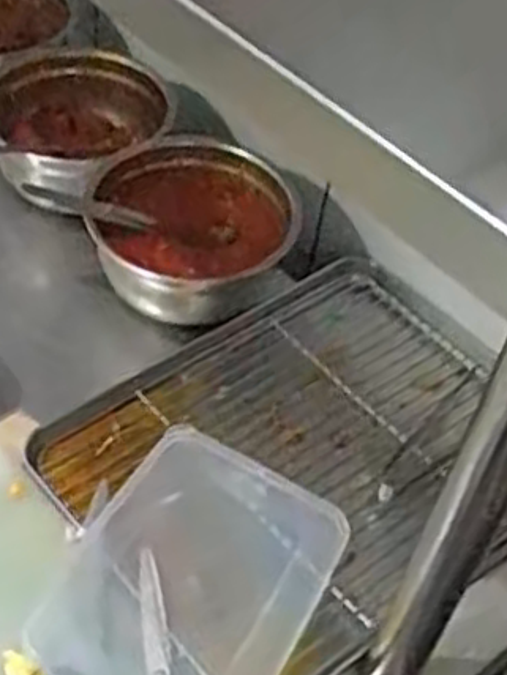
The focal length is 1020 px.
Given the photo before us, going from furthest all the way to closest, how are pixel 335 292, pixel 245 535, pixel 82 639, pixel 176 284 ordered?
1. pixel 335 292
2. pixel 176 284
3. pixel 245 535
4. pixel 82 639

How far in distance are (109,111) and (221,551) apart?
0.557m

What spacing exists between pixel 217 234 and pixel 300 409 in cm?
17.3

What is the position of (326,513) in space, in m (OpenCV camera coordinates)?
(0.057, 0.140, 0.811)

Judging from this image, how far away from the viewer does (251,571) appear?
76.2 centimetres

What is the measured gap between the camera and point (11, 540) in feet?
2.526

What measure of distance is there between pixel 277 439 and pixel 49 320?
27.2 cm

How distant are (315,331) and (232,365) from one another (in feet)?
0.302

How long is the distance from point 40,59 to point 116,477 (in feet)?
1.643

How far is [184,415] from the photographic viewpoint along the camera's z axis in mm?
874

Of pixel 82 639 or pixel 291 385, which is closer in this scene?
pixel 82 639

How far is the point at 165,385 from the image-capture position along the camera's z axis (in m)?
0.887

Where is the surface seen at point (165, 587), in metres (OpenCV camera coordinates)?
(-0.066, 0.186, 0.751)

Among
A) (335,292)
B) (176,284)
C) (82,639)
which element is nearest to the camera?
(82,639)

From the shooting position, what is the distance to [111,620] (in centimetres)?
71.3

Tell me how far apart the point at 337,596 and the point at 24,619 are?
23.3 centimetres

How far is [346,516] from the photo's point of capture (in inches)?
32.18

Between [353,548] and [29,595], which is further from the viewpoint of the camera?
[353,548]

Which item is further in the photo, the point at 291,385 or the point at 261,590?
the point at 291,385

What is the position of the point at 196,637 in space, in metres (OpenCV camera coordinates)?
(-0.042, 0.218, 0.735)

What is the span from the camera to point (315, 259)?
106.5 cm

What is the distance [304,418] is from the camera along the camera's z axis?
899 millimetres

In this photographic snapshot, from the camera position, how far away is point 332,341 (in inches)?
37.81
